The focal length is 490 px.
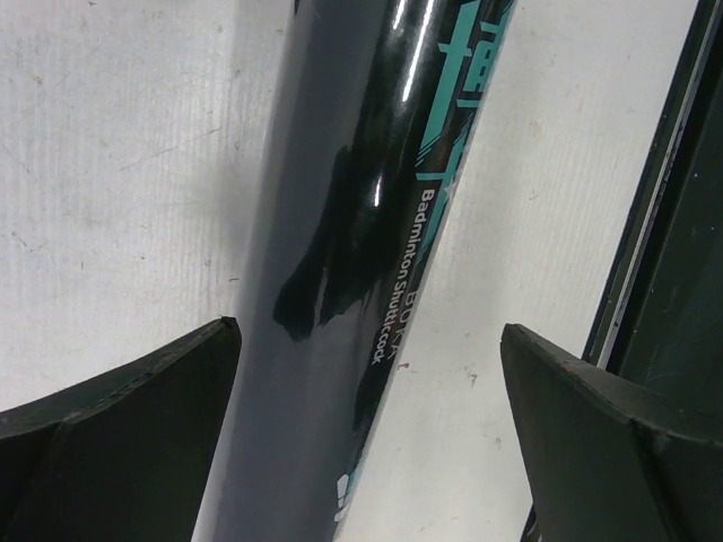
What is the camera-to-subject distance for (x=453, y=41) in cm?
11.7

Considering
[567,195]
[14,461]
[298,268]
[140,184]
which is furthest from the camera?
[567,195]

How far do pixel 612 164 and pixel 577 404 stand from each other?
20.4 centimetres

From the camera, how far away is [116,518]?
3.43 inches

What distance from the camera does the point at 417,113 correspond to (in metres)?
0.122

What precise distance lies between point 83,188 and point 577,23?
0.794 feet

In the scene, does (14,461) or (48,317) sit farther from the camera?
(48,317)

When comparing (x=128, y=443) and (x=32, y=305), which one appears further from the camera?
(x=32, y=305)

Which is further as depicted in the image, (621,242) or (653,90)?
(621,242)

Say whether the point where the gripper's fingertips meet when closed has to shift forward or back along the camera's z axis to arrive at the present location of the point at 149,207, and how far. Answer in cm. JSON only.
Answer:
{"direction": "forward", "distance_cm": 7.8}

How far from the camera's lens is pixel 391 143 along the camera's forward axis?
12.4cm

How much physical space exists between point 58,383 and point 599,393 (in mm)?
250

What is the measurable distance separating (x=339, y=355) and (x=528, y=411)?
0.181 ft

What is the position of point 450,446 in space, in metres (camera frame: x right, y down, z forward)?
(0.053, 0.105, 0.288)

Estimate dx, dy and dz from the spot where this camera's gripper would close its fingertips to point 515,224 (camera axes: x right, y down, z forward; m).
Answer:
(0.080, -0.043, 0.105)

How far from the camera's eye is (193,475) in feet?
0.396

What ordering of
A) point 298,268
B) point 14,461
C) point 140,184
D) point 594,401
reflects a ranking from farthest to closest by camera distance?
1. point 140,184
2. point 298,268
3. point 594,401
4. point 14,461

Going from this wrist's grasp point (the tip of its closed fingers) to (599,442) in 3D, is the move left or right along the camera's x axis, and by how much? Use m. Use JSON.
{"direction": "right", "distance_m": 0.039}

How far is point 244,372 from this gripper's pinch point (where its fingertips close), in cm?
4.2

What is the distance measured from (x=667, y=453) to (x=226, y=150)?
0.207 m

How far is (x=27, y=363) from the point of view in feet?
0.785

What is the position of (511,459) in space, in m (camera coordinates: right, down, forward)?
(0.093, 0.117, 0.297)

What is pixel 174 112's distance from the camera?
0.218m

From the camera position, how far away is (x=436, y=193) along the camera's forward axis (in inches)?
5.29

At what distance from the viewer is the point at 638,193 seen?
0.261m

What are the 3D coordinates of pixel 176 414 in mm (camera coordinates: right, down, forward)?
(-41, 32, 111)

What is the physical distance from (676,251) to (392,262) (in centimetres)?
22.0
